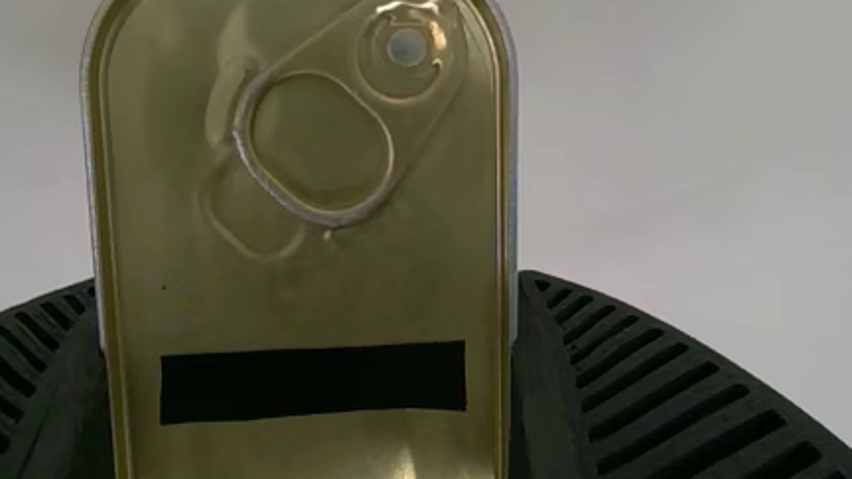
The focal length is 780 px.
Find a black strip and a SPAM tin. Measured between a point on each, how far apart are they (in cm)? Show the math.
Black strip: at (312, 383), depth: about 10.4 cm
SPAM tin: at (312, 282), depth: about 10.3 cm
Difference in the image plane: about 1.4 cm
Depth difference = 10.4 - 10.3 = 0.1 cm
Total distance = sqrt(difference in the image plane^2 + depth difference^2) = sqrt(1.4^2 + 0.1^2) = 1.4 cm
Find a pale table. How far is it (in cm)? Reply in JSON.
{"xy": [730, 66], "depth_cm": 25.2}
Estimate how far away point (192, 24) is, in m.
0.10
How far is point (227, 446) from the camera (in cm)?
10.4
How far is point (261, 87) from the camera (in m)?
0.10
